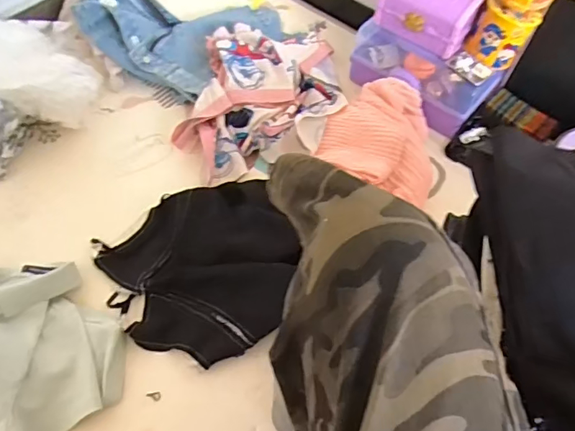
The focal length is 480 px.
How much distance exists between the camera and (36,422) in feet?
2.005

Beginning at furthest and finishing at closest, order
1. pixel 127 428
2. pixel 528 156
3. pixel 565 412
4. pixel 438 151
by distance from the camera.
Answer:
pixel 438 151 → pixel 127 428 → pixel 528 156 → pixel 565 412

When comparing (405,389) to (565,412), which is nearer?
(405,389)

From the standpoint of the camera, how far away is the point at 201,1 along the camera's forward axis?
1080mm

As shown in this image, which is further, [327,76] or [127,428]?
[327,76]

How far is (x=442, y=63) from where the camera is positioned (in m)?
0.891

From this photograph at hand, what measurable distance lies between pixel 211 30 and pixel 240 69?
6.69 inches

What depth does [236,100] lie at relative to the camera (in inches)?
34.98

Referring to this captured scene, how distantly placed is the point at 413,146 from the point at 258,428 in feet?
1.690

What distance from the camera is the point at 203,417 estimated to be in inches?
26.30

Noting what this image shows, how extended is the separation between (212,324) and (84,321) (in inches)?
7.13

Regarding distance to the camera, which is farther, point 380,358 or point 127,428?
point 127,428

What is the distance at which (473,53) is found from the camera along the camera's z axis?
86.9 cm

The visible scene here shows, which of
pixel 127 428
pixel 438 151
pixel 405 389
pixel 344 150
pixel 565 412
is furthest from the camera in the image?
pixel 438 151

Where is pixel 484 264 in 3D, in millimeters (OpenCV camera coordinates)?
(198, 50, 485)

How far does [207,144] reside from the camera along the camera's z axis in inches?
34.07

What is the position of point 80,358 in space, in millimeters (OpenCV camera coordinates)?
(-292, 201, 681)

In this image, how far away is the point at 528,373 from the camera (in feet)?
1.430

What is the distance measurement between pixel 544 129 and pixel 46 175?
0.910 metres

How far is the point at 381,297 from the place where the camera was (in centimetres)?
28.0

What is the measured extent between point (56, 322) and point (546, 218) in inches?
25.05

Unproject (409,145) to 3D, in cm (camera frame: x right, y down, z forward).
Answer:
(21.1, -12.2, 83.6)

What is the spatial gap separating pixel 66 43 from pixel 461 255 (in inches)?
36.08
